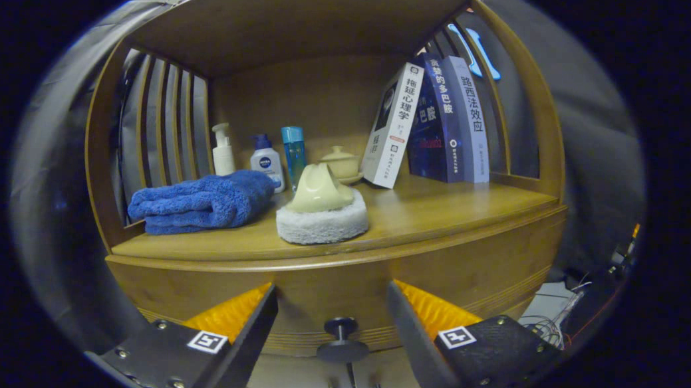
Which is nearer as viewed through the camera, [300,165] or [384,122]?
[384,122]

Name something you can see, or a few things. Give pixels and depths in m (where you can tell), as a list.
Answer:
- slatted side wall (158, 123): 0.238 m
- saucer (353, 179): 0.390 m
- worktop (434, 216): 0.185 m
- drawer knob (341, 341)

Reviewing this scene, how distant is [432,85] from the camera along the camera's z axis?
29.6 cm

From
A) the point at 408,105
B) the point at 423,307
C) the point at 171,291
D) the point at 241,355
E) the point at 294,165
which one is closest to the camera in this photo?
the point at 241,355

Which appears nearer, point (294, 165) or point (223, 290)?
point (223, 290)

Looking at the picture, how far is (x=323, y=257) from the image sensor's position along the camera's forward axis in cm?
14.3

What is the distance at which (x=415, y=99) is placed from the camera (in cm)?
30.7

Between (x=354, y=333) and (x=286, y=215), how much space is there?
0.126 meters

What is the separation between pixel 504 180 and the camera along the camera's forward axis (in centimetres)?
26.3

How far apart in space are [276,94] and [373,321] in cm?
52.3

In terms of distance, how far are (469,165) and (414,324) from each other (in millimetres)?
305

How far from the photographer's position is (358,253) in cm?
14.5

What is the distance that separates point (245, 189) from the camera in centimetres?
21.5

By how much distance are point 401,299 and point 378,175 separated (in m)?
0.239

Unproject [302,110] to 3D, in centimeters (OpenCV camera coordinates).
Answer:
(-9.4, -22.1, 45.9)

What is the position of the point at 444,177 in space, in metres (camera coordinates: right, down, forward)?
(0.165, -0.034, 0.336)

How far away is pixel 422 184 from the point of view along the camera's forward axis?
345 mm

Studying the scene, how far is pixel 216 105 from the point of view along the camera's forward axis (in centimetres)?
43.2
